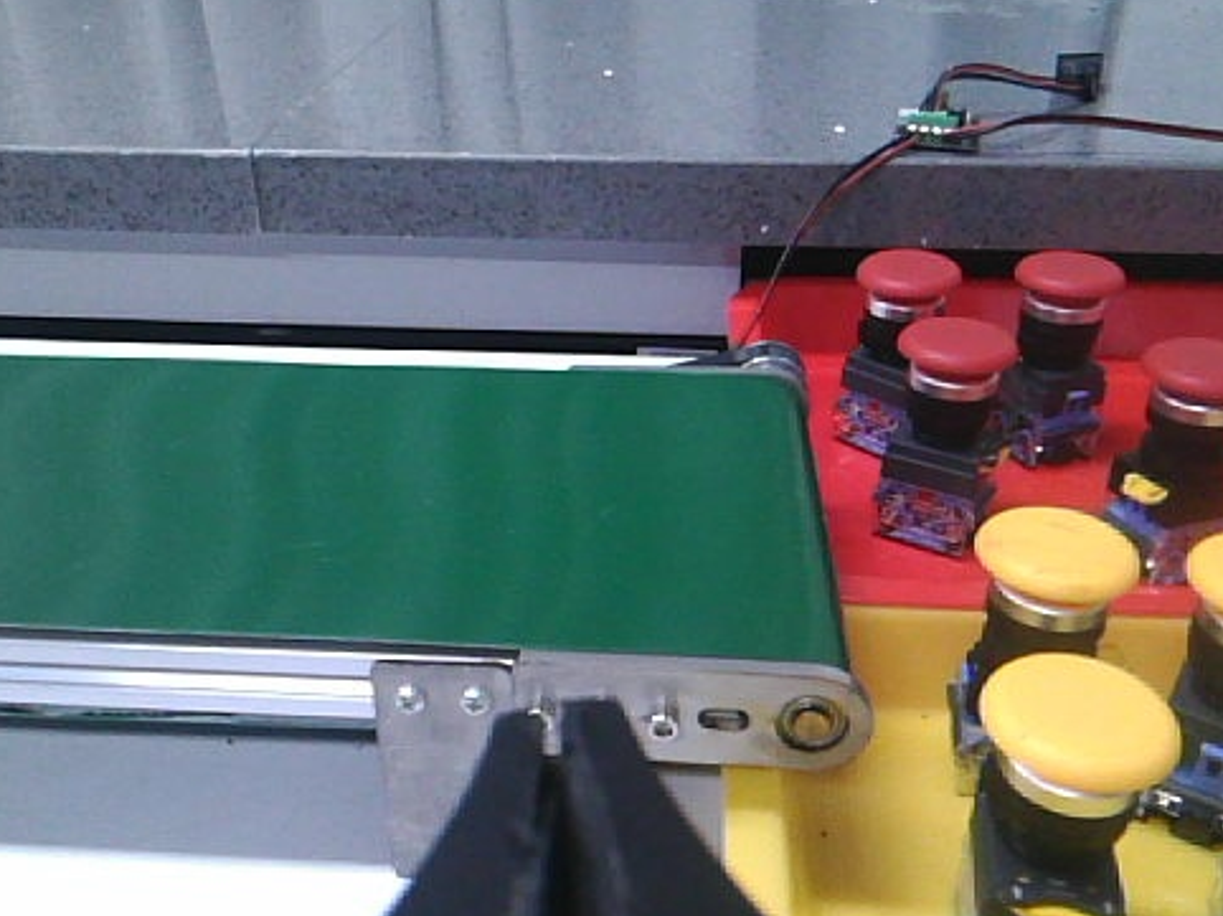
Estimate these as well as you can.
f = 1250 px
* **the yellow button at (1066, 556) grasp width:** 3.8 centimeters.
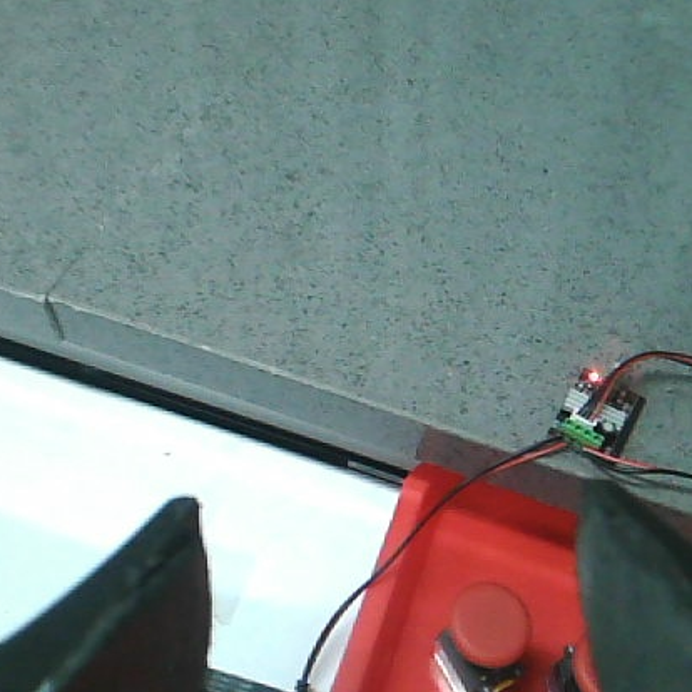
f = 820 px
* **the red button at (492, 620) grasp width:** 3.6 centimeters.
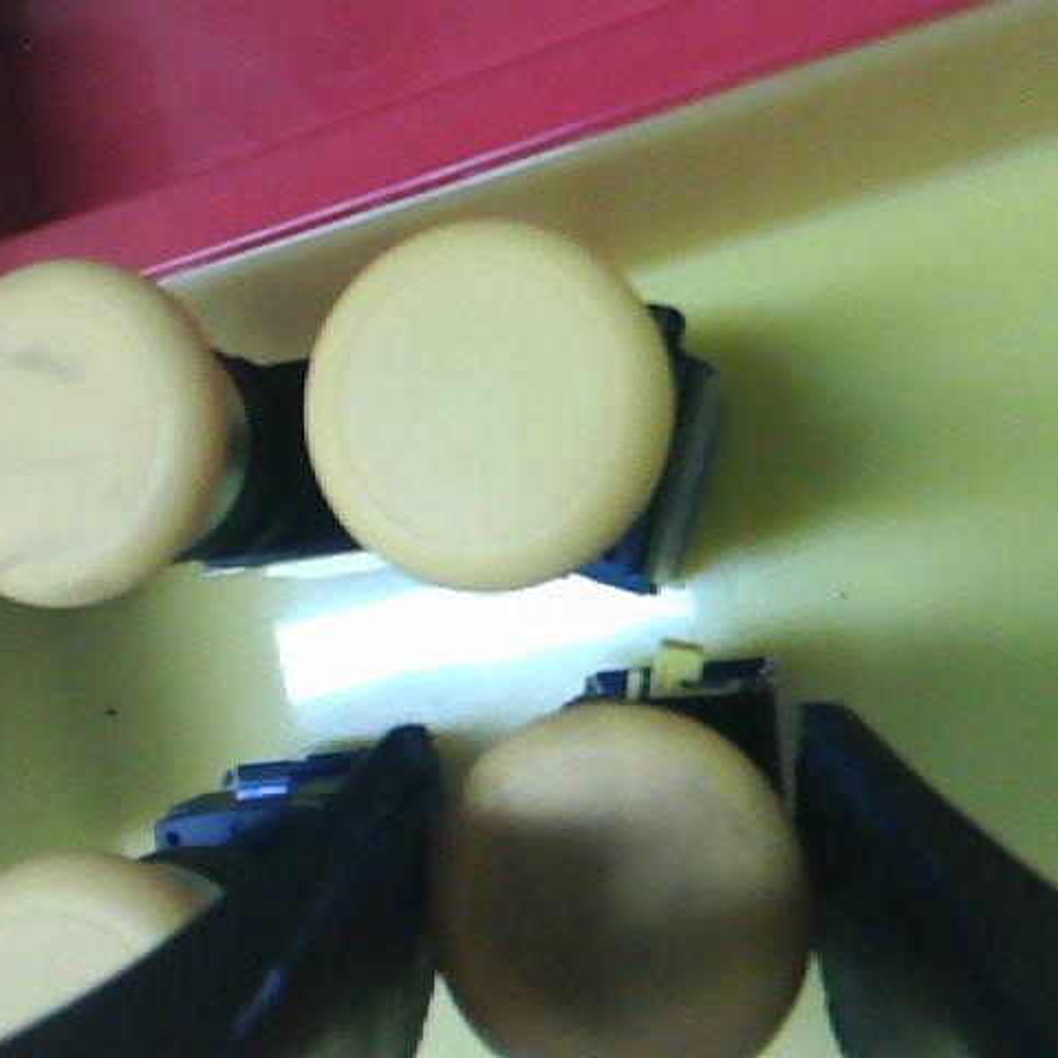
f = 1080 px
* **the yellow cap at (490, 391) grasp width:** 3.9 centimeters.
